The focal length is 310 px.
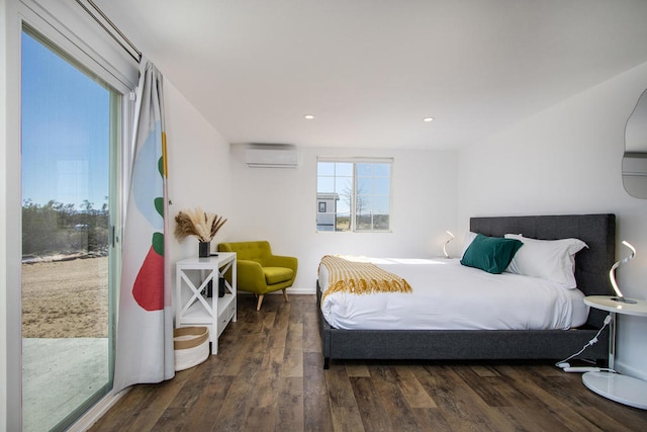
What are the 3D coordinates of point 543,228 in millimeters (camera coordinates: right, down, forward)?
(2194, 121, 3131)

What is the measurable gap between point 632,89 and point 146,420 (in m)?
4.03

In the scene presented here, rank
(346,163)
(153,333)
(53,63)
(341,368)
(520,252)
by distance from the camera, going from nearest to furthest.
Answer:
(53,63)
(153,333)
(341,368)
(520,252)
(346,163)

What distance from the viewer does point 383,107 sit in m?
3.24

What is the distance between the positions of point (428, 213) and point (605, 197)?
263 cm

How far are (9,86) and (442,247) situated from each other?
513 centimetres

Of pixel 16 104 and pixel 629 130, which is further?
pixel 629 130

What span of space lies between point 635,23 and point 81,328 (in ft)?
12.0

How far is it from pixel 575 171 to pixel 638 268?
0.95m

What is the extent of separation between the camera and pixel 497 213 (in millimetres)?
3992

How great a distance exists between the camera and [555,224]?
2.98 meters

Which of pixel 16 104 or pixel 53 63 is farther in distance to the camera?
pixel 53 63

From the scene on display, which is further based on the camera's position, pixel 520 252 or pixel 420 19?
pixel 520 252

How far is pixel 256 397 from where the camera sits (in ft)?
6.63

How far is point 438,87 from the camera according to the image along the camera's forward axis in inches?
108

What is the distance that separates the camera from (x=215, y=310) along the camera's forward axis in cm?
270

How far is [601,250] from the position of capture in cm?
254

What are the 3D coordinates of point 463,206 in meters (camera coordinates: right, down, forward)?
(2.22, -0.14, 4.96)

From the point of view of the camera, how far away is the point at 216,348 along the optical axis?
2.68 m

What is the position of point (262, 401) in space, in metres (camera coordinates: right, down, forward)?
(-0.39, 1.17, 1.98)

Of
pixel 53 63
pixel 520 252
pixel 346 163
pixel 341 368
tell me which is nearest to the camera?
pixel 53 63

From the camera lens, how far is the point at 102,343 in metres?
2.00

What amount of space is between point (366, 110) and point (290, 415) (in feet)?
9.21
